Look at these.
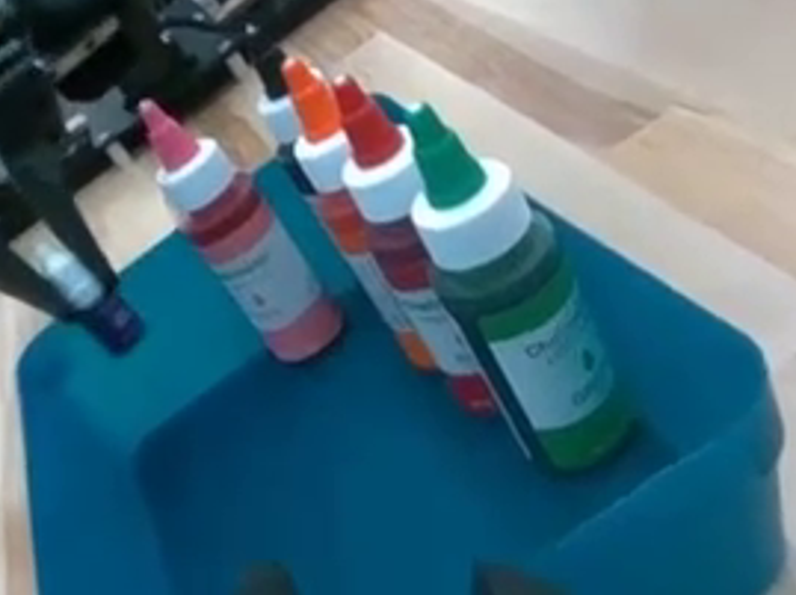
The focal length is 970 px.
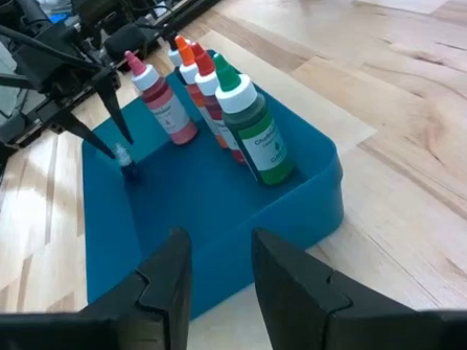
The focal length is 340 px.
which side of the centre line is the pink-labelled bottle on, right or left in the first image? left
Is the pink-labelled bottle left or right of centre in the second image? left
